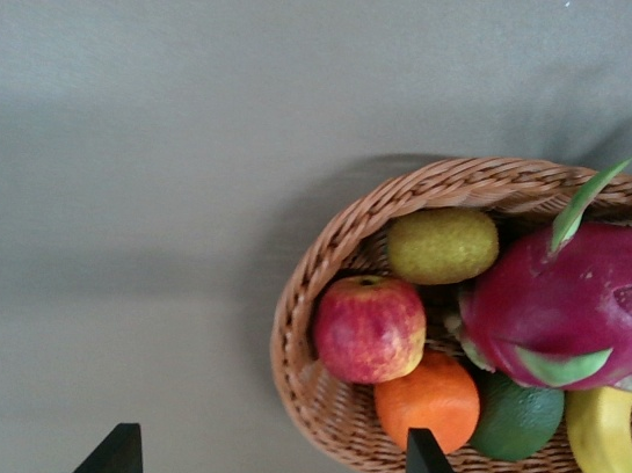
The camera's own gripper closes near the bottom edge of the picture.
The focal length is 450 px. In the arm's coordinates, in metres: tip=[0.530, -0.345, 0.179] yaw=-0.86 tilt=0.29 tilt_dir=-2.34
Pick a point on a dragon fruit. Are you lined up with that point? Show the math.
Dragon fruit: at (568, 313)
Going straight down, the gripper lands at: (280, 312)
Error right in the image ≈ 0.151 m
Error up in the image ≈ 0.015 m
Image right, in the arm's axes = (cos(yaw), sin(yaw)) = (cos(-0.86), sin(-0.86)) = (0.652, -0.758)
Image up, in the arm's axes = (-sin(yaw), cos(yaw)) = (0.758, 0.652)
Move = error right * image right + error up * image up = 0.151 * (0.652, -0.758) + 0.015 * (0.758, 0.652) = (0.110, -0.105) m
Target = tip + move = (0.530, -0.345) + (0.110, -0.105) = (0.640, -0.450) m
Length of the move = sqrt(0.110^2 + (-0.105)^2) = 0.152 m
Lined up (within 0.02 m)? 0.152 >= 0.02, so no
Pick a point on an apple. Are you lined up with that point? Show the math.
Apple: at (370, 318)
Going straight down, the gripper lands at: (280, 312)
Error right in the image ≈ 0.053 m
Error up in the image ≈ 0.000 m
Image right, in the arm's axes = (cos(yaw), sin(yaw)) = (cos(-0.86), sin(-0.86)) = (0.652, -0.758)
Image up, in the arm's axes = (-sin(yaw), cos(yaw)) = (0.758, 0.652)
Move = error right * image right + error up * image up = 0.053 * (0.652, -0.758) + 0.000 * (0.758, 0.652) = (0.035, -0.040) m
Target = tip + move = (0.530, -0.345) + (0.035, -0.040) = (0.565, -0.385) m
Length of the move = sqrt(0.035^2 + (-0.040)^2) = 0.053 m
Lined up (within 0.02 m)? 0.053 >= 0.02, so no
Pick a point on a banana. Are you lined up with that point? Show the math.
Banana: at (596, 412)
Going straight down, the gripper lands at: (280, 312)
Error right in the image ≈ 0.214 m
Error up in the image ≈ -0.081 m
Image right, in the arm's axes = (cos(yaw), sin(yaw)) = (cos(-0.86), sin(-0.86)) = (0.652, -0.758)
Image up, in the arm's axes = (-sin(yaw), cos(yaw)) = (0.758, 0.652)
Move = error right * image right + error up * image up = 0.214 * (0.652, -0.758) + (-0.081) * (0.758, 0.652) = (0.078, -0.215) m
Target = tip + move = (0.530, -0.345) + (0.078, -0.215) = (0.608, -0.560) m
Length of the move = sqrt(0.078^2 + (-0.215)^2) = 0.229 m
Lined up (within 0.02 m)? 0.229 >= 0.02, so no
